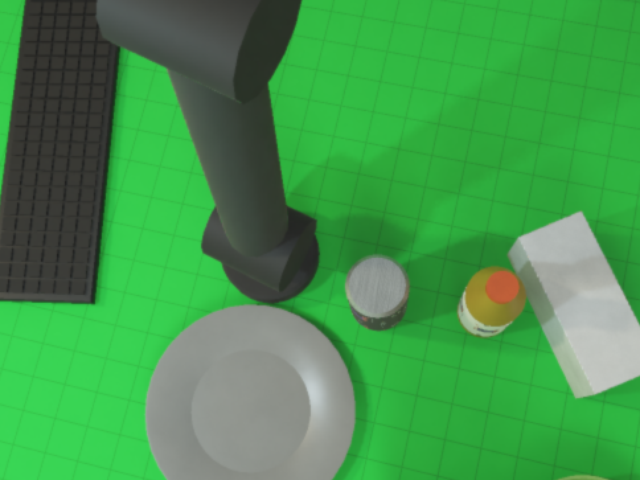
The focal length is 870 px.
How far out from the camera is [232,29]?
48.5 centimetres

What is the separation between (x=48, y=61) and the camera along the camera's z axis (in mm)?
1092

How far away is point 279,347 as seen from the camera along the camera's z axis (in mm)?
1000

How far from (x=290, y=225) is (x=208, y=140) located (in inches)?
10.47

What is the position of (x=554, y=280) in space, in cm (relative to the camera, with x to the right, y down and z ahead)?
(24.3, 4.3, 90.8)

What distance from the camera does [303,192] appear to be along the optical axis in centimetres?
104.7

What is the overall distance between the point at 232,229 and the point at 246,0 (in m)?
0.368

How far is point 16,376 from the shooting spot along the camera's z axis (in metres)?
1.023

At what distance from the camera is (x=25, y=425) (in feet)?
3.312

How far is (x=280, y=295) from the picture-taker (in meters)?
0.987

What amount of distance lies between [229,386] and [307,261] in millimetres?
170

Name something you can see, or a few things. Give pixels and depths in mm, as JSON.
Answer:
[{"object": "plate", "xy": [250, 413], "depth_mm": 989}, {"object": "box", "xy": [581, 307], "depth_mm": 900}, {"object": "bottle", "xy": [491, 302], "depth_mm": 850}, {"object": "can", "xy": [377, 291], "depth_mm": 890}]

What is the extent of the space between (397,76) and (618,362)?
0.428 m

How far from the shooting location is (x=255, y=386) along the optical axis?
39.19 inches

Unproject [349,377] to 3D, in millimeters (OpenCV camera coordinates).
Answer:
(33, 155, 979)
